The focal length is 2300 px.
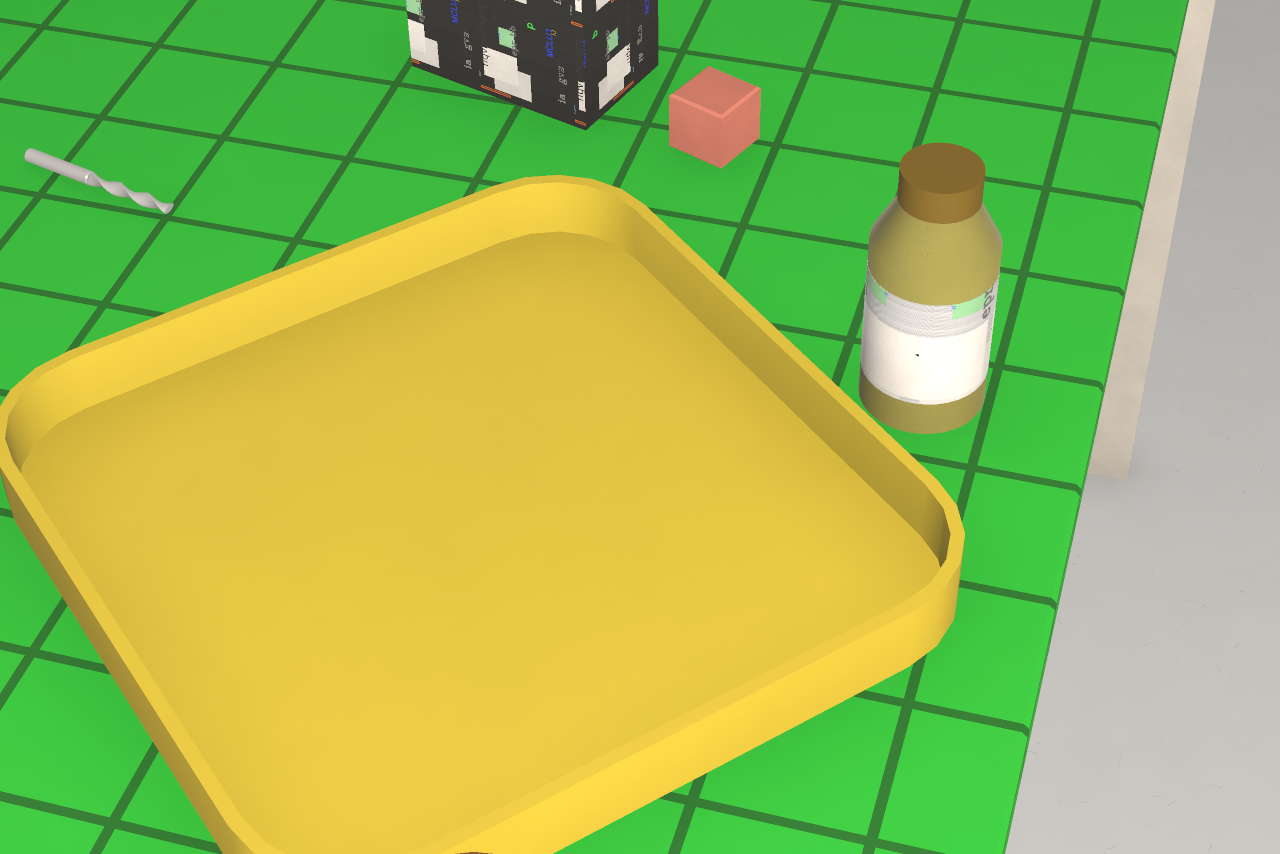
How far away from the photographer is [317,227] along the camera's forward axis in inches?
37.55

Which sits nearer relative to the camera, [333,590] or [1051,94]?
[333,590]

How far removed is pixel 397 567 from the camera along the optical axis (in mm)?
807

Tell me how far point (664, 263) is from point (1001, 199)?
6.06 inches

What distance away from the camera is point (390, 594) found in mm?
798

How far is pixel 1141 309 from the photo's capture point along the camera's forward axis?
1.622 meters

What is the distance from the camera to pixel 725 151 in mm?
975

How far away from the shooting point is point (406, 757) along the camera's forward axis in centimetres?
74.5

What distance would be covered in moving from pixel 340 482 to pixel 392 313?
96 mm

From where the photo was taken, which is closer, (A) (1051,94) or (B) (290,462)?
(B) (290,462)

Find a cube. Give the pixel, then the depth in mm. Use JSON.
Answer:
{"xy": [714, 116], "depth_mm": 962}

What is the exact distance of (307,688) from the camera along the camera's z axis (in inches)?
30.20

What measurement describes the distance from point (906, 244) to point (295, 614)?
0.249 metres

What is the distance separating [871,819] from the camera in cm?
72.8

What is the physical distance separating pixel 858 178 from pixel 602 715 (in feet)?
1.027

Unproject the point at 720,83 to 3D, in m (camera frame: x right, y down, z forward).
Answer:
(0.034, -0.146, 0.977)

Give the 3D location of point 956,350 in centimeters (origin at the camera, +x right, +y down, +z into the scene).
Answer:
(11.4, -2.8, 83.1)

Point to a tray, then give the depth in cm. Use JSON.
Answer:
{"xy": [472, 530], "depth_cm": 82.0}

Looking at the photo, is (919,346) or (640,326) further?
(640,326)
